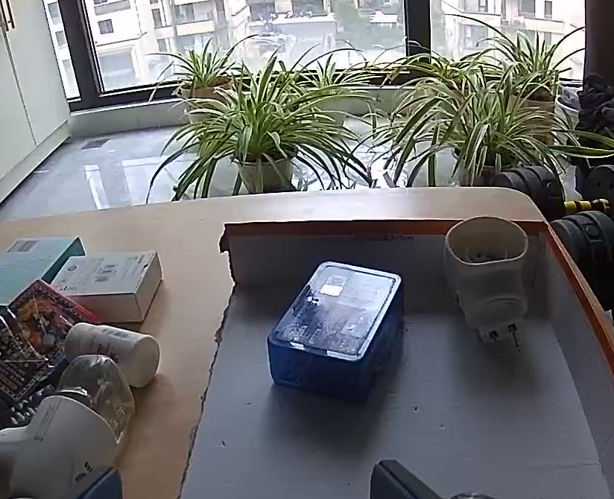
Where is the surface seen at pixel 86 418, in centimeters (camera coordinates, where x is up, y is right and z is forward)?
(-7.8, -10.4, 23.9)

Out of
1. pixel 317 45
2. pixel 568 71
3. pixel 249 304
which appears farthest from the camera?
pixel 317 45

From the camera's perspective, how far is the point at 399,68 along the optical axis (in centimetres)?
177.1

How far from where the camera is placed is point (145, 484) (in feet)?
0.839

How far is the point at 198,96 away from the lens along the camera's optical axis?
160.2cm

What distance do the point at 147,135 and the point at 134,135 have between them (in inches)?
2.11

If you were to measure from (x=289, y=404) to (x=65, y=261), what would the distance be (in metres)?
0.225

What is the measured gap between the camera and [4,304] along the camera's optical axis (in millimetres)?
352

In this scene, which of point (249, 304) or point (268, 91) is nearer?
point (249, 304)

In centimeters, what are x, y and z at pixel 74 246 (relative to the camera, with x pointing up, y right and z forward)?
(0.7, -18.6, 42.2)

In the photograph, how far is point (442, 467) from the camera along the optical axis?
0.254 meters

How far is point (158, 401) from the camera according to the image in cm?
30.7

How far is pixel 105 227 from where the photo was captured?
0.503m

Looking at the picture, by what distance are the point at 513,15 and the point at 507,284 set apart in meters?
1.739

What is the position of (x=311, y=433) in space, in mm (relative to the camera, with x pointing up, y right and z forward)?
(-95, 3, 278)

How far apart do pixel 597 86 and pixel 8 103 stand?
1675 mm

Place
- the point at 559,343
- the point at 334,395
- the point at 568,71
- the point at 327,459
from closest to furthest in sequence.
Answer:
the point at 327,459 → the point at 334,395 → the point at 559,343 → the point at 568,71

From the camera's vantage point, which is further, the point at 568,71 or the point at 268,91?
the point at 568,71

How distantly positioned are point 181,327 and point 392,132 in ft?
3.328

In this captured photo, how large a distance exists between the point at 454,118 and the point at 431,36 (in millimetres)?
815

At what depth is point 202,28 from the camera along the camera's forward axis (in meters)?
1.824

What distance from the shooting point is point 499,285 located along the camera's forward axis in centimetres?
31.6
